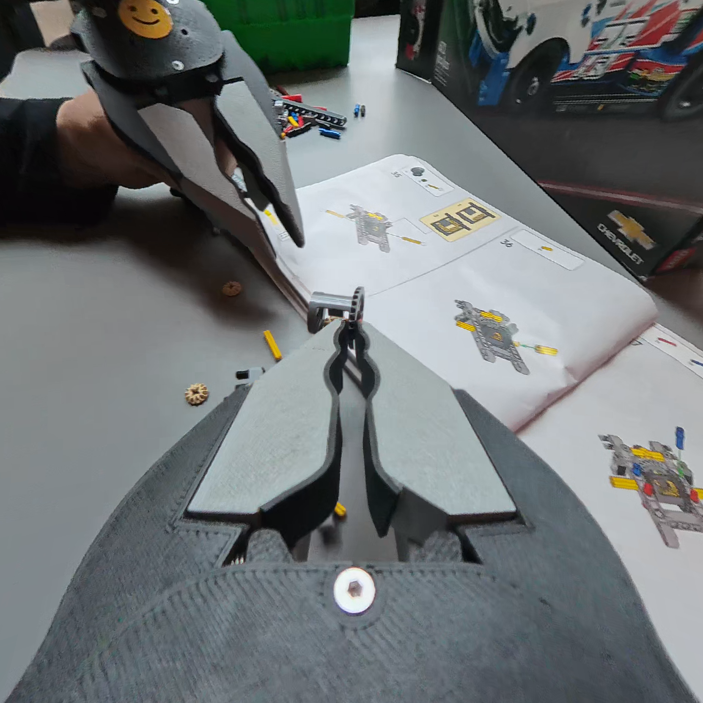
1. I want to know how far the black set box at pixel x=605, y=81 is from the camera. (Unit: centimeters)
25.0cm
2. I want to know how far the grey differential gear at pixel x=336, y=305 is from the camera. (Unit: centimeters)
15.1cm
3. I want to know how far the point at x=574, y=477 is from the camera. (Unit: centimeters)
17.0cm
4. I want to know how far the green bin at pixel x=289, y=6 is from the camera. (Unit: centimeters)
41.4cm
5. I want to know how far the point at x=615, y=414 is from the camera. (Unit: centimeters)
18.9cm
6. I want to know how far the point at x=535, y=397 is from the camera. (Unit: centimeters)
18.5cm
